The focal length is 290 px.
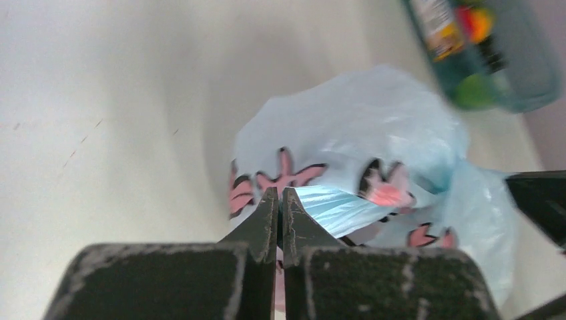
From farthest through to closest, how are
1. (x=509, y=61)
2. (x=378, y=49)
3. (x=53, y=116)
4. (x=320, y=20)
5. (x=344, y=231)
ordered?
(x=509, y=61), (x=378, y=49), (x=320, y=20), (x=53, y=116), (x=344, y=231)

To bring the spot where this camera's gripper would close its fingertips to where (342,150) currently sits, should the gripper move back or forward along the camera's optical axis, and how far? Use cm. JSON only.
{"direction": "forward", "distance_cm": 2.8}

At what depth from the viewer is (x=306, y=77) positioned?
0.38 meters

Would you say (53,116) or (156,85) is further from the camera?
(156,85)

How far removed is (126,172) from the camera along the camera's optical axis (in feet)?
0.86

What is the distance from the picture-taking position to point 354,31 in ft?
1.46

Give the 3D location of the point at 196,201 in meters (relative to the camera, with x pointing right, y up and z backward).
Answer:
(-0.086, -0.040, -0.279)

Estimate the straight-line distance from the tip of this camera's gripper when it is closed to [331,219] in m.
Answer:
0.04

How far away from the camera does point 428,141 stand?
191 mm

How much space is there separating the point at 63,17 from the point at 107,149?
0.14 m

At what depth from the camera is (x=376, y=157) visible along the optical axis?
0.18 metres

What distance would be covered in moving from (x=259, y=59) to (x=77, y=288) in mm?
355

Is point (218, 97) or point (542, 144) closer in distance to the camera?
point (218, 97)

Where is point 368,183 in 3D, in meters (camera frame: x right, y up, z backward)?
(0.049, -0.013, -0.171)

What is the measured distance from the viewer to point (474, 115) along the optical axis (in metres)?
0.51

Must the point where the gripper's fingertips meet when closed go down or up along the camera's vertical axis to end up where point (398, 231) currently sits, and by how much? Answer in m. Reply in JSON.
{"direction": "down", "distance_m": 0.030}

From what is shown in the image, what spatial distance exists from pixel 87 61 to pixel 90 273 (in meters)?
0.32

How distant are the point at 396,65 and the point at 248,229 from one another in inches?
17.79

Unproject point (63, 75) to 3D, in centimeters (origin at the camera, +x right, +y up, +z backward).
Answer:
(-20.5, 7.9, -26.3)

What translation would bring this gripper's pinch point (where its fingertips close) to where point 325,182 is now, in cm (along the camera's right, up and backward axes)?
(2.5, 0.6, -1.9)

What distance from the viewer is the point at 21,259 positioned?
216 mm

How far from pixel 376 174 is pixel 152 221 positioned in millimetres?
201

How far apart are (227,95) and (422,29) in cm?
37.6

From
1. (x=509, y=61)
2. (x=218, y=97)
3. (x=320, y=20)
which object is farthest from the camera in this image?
(x=509, y=61)

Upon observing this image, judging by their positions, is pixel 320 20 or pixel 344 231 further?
pixel 320 20

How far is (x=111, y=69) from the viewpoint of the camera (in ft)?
0.92

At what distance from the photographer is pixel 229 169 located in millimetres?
302
